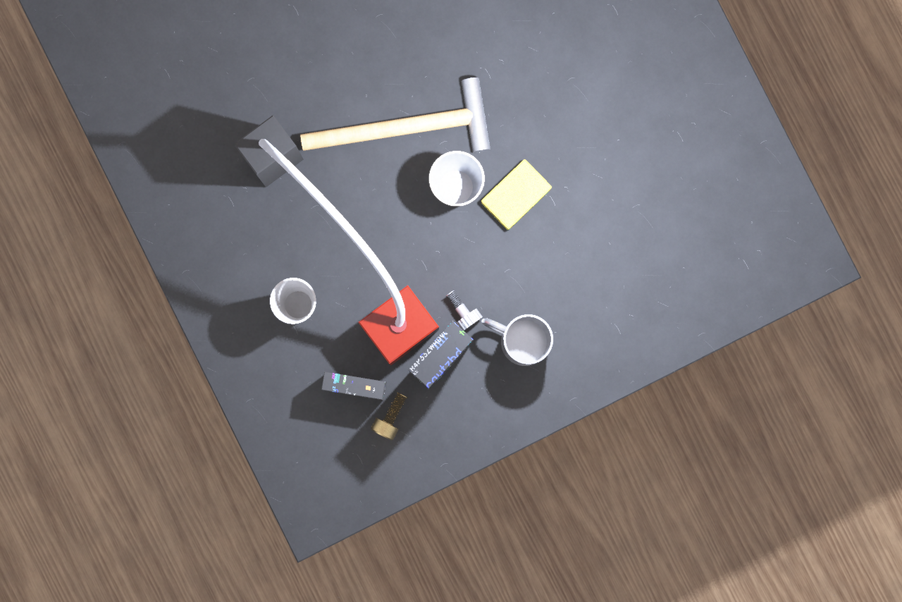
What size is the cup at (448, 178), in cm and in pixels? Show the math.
Real size ≈ 8.0 cm
Edges: (429, 178), (483, 178)
Size in the image = 483 - 429 = 54 px
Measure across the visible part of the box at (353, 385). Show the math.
Real size ≈ 9.2 cm
Edges: (322, 380), (384, 390)
Size in the image = sqrt((384 - 322)^2 + (390 - 380)^2) = 63 px
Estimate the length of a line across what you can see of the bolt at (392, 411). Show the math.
Real size ≈ 6.9 cm
Edges: (381, 435), (401, 394)
Size in the image = sqrt((401 - 381)^2 + (435 - 394)^2) = 46 px
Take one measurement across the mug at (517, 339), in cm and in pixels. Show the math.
Real size ≈ 7.1 cm
Edges: (516, 317), (520, 364)
Size in the image = sqrt((520 - 516)^2 + (364 - 317)^2) = 47 px
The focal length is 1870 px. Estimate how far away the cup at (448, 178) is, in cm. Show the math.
Distance from the camera = focal length * real size / size in the image = 1870 * 8.0 / 54 = 277.0 cm
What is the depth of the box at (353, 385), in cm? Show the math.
Distance from the camera = focal length * real size / size in the image = 1870 * 9.2 / 63 = 273.1 cm
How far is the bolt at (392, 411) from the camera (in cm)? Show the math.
Distance from the camera = focal length * real size / size in the image = 1870 * 6.9 / 46 = 280.5 cm
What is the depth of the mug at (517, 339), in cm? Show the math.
Distance from the camera = focal length * real size / size in the image = 1870 * 7.1 / 47 = 282.5 cm
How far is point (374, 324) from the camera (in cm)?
273.5
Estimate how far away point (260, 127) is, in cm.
269.2
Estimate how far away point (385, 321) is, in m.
2.735
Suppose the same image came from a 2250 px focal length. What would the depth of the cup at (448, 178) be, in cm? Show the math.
Distance from the camera = focal length * real size / size in the image = 2250 * 8.0 / 54 = 333.3 cm
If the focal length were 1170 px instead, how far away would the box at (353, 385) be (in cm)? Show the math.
Distance from the camera = focal length * real size / size in the image = 1170 * 9.2 / 63 = 170.9 cm
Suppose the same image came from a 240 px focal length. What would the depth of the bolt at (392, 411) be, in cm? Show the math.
Distance from the camera = focal length * real size / size in the image = 240 * 6.9 / 46 = 36.0 cm
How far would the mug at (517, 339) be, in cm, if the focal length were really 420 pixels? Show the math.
Distance from the camera = focal length * real size / size in the image = 420 * 7.1 / 47 = 63.4 cm
